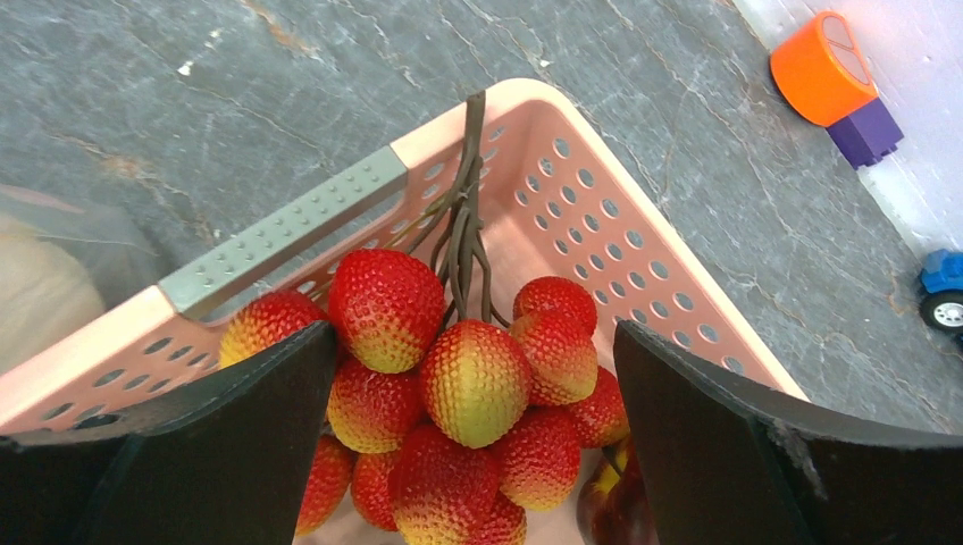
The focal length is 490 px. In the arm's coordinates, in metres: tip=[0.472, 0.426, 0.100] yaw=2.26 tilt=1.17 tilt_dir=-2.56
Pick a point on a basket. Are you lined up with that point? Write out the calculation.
Basket: pixel (576, 226)
Spot straight below the gripper: (471, 330)
Offset right in the picture ~ 0.053 m
Offset up in the picture ~ 0.052 m
Picture right, in the arm's axes = (cos(yaw), sin(yaw)) = (cos(2.26), sin(2.26)) = (-0.636, 0.772)
Picture up, in the arm's axes = (-sin(yaw), cos(yaw)) = (-0.772, -0.636)
Move = offset right * picture right + offset up * picture up = 0.053 * (-0.636, 0.772) + 0.052 * (-0.772, -0.636) = (-0.074, 0.008) m
New position = tip + move = (0.472, 0.426) + (-0.074, 0.008) = (0.398, 0.434) m
Length of the move = sqrt((-0.074)**2 + 0.008**2) = 0.074 m
Lined up (within 0.02 m)? 0.074 >= 0.02, so no
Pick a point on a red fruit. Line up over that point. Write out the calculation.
Red fruit: pixel (386, 295)
Spot straight below the gripper: (471, 330)
Offset right in the picture ~ -0.027 m
Offset up in the picture ~ 0.008 m
Picture right, in the arm's axes = (cos(yaw), sin(yaw)) = (cos(2.26), sin(2.26)) = (-0.636, 0.772)
Picture up, in the arm's axes = (-sin(yaw), cos(yaw)) = (-0.772, -0.636)
Move = offset right * picture right + offset up * picture up = -0.027 * (-0.636, 0.772) + 0.008 * (-0.772, -0.636) = (0.011, -0.026) m
New position = tip + move = (0.472, 0.426) + (0.011, -0.026) = (0.483, 0.400) m
Length of the move = sqrt(0.011**2 + (-0.026)**2) = 0.028 m
Lined up before moving (within 0.02 m)? 0.028 >= 0.02, so no
